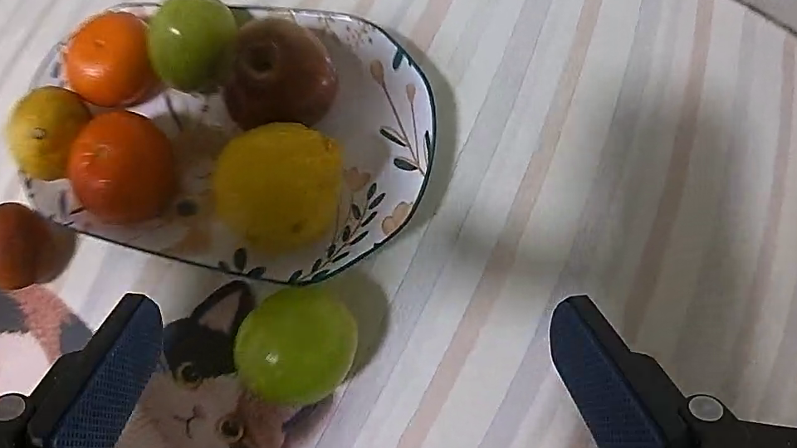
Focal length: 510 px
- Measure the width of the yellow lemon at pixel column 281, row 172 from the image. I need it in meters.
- 0.059 m.
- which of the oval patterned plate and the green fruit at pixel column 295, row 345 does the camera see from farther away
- The oval patterned plate.
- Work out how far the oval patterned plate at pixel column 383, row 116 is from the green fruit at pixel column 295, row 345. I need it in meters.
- 0.135 m.
